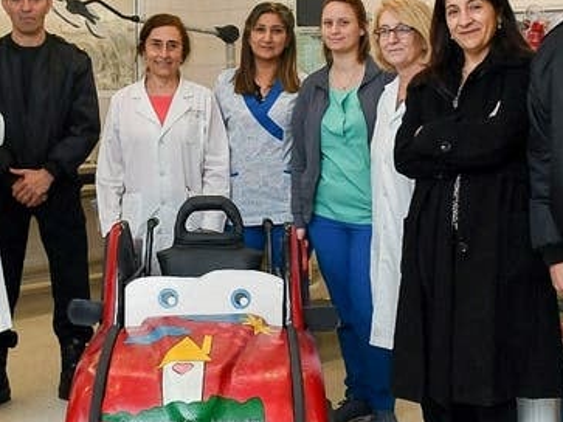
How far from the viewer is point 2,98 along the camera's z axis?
13.9 ft

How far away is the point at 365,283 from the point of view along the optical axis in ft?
12.4

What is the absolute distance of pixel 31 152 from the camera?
14.1 ft

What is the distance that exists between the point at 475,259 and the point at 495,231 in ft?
0.29

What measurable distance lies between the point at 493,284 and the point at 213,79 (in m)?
5.33

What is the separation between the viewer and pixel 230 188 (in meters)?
4.13

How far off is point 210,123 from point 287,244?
951 mm

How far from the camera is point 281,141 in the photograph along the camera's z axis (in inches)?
159

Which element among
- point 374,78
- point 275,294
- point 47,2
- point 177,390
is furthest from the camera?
point 47,2

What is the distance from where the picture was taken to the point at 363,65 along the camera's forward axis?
3.78 m

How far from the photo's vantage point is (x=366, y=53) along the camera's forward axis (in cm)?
382

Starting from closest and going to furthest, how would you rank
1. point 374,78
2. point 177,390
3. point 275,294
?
point 177,390 → point 275,294 → point 374,78

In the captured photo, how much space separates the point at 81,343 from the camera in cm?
444

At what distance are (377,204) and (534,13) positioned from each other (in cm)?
335

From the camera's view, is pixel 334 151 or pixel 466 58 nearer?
pixel 466 58

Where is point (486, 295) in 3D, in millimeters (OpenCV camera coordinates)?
(525, 218, 2795)

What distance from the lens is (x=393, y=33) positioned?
3.30m

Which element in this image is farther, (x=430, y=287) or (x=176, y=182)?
(x=176, y=182)

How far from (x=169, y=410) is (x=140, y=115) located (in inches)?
70.4

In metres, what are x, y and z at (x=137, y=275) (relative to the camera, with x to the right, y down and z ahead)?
(-0.45, 0.20, 3.34)

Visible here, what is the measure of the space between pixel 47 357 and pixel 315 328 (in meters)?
2.35

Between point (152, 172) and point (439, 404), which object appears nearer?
point (439, 404)

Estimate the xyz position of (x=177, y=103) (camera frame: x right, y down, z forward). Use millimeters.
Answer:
(-388, -401, 4016)
